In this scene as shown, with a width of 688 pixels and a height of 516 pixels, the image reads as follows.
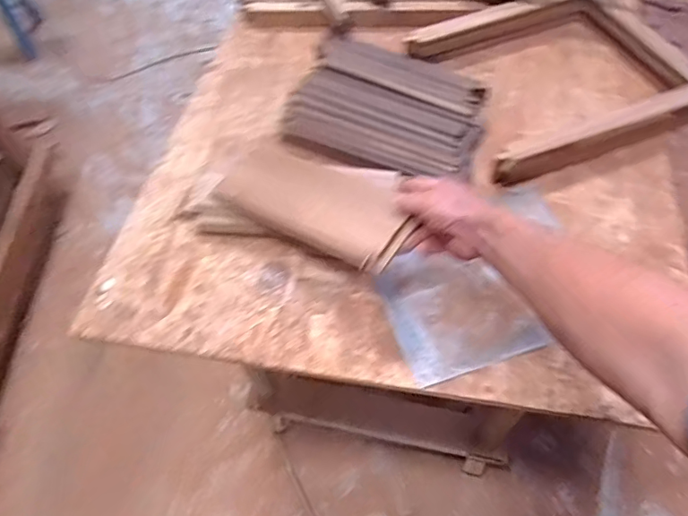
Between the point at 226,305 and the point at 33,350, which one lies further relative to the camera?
the point at 33,350

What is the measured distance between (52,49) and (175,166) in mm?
1757

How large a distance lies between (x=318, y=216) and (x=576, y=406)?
0.37m

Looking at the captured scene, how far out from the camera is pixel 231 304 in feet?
2.22

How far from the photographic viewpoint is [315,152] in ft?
2.62

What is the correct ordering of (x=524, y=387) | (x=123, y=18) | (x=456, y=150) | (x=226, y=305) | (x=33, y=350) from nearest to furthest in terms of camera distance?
(x=524, y=387) → (x=226, y=305) → (x=456, y=150) → (x=33, y=350) → (x=123, y=18)

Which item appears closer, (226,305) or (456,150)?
(226,305)

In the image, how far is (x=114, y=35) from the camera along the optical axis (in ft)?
7.11

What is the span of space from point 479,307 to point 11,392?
1.36m

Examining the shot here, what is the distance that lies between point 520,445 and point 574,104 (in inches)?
31.64

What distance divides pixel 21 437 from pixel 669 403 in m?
1.55

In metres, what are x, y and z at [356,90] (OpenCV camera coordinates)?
(0.020, -0.273, 0.834)

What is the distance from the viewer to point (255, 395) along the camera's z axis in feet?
3.75

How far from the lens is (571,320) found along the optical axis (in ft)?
1.27

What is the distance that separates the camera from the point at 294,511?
1.20m

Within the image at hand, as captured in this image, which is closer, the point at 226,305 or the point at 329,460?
the point at 226,305

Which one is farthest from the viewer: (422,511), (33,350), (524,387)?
(33,350)

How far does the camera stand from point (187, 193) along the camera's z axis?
771 mm

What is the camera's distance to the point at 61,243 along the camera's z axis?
1.67 metres

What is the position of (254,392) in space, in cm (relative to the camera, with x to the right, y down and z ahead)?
(-19.7, 29.8, 114.3)

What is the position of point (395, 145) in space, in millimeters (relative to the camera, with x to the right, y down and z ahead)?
(78, -169, 769)

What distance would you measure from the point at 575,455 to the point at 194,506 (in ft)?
2.98

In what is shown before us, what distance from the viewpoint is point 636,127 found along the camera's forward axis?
2.512 feet
